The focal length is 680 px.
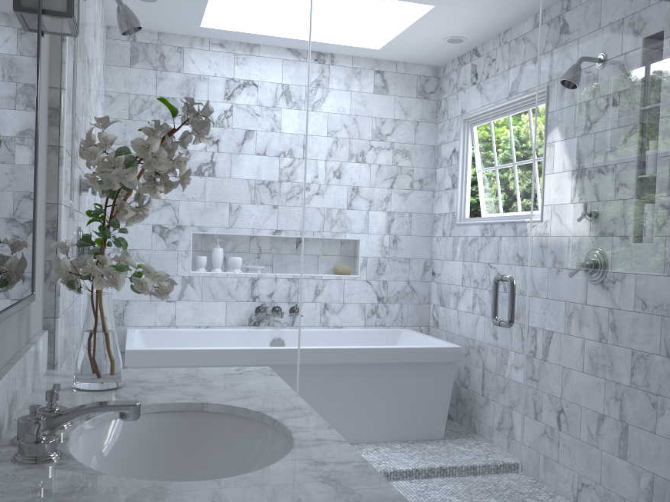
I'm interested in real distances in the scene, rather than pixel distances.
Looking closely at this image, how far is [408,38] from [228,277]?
3.02m

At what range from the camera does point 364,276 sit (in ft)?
20.6

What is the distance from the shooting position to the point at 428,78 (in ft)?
23.9

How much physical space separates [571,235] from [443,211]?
140cm

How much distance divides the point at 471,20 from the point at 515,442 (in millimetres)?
4038

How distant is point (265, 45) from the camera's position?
7095 mm

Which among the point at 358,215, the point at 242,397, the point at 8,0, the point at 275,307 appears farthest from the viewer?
the point at 358,215

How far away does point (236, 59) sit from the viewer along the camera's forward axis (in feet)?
23.0

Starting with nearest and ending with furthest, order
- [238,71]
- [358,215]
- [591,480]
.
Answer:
[591,480] → [358,215] → [238,71]

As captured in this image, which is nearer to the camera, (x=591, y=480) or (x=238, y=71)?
(x=591, y=480)

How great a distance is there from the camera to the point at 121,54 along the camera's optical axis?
22.7ft

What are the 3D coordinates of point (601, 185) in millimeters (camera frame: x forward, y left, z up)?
(5653, -2210, 542)

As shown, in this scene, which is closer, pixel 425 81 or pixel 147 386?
pixel 147 386

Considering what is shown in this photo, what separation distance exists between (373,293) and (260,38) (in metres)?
2.88

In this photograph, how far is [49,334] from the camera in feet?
6.36

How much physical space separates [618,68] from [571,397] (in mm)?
3018

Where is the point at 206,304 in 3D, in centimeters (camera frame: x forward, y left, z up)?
(604, 114, -48)

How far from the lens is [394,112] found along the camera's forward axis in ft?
23.1

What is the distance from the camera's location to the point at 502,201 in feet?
20.8

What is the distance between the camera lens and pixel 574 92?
616 cm

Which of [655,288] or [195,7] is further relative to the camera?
[195,7]

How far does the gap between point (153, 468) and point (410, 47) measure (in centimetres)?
627

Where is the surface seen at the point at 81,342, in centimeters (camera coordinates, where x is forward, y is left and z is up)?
(166, 62, -22)
